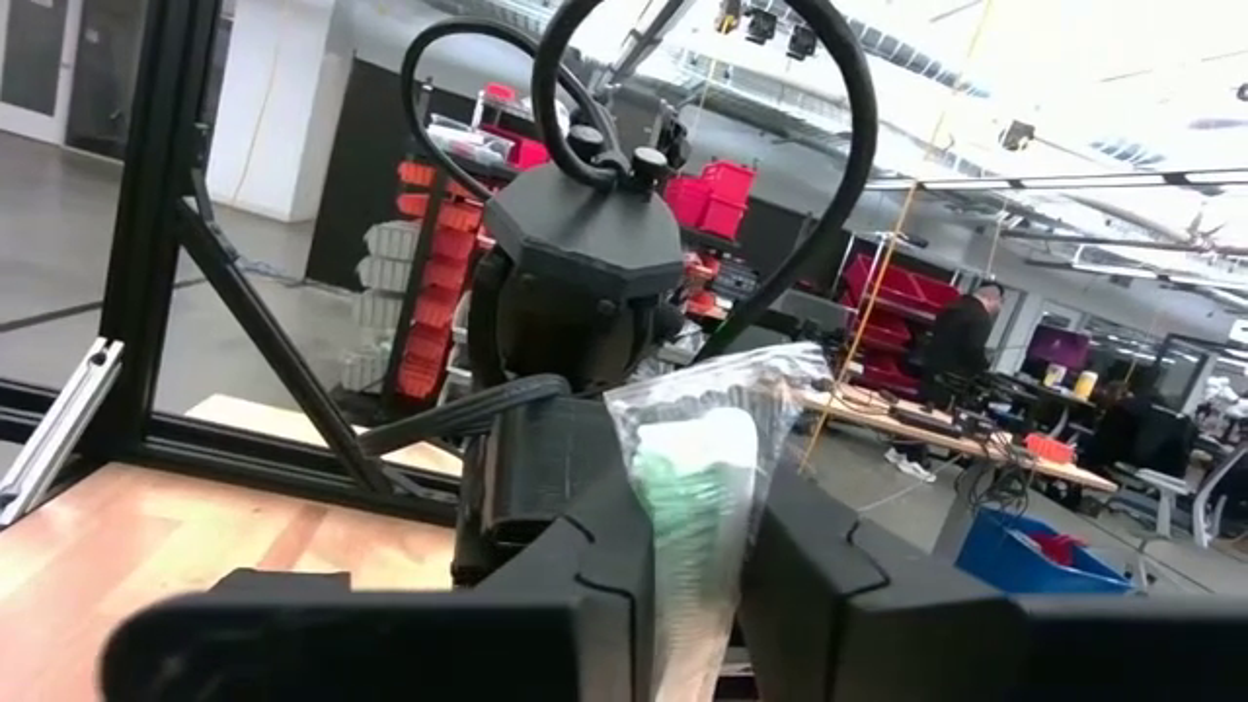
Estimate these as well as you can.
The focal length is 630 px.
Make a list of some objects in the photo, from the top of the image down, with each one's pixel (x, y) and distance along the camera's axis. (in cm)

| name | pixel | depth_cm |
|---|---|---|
| red storage bin | [410, 172] | 237.7 |
| red storage bin | [730, 182] | 216.0 |
| red storage bin | [414, 205] | 248.1 |
| red storage bin | [720, 217] | 218.4 |
| red storage bin | [461, 217] | 241.2 |
| red storage bin | [449, 242] | 246.1 |
| red storage bin | [447, 273] | 248.9 |
| red storage bin | [882, 328] | 477.2 |
| computer monitor | [1048, 344] | 496.8 |
| red storage bin | [416, 379] | 253.6 |
| wooden workbench | [853, 404] | 246.5 |
| office chair | [1143, 445] | 385.8 |
| wooden workbench | [123, 539] | 44.8 |
| blue bin | [991, 552] | 274.1 |

